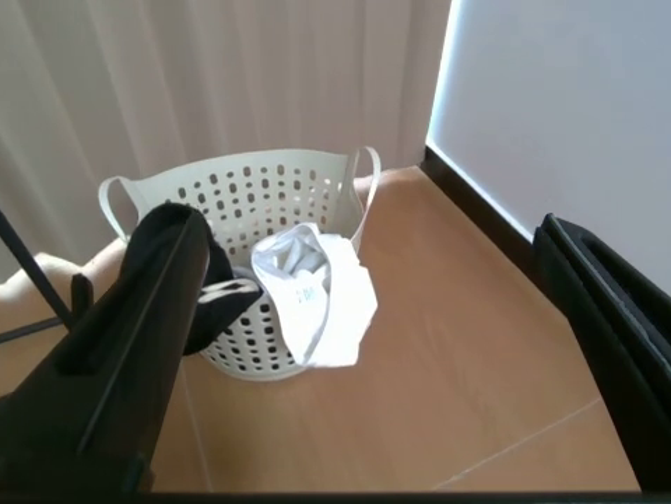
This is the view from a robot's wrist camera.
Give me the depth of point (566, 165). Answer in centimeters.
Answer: roughly 94.9 centimeters
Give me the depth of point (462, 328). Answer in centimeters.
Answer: roughly 103.4 centimeters
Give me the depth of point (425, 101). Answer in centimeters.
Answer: roughly 128.0 centimeters
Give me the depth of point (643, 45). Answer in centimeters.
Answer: roughly 73.8 centimeters
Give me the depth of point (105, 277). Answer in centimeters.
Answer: roughly 113.0 centimeters
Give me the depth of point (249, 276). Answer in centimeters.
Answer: roughly 70.0 centimeters
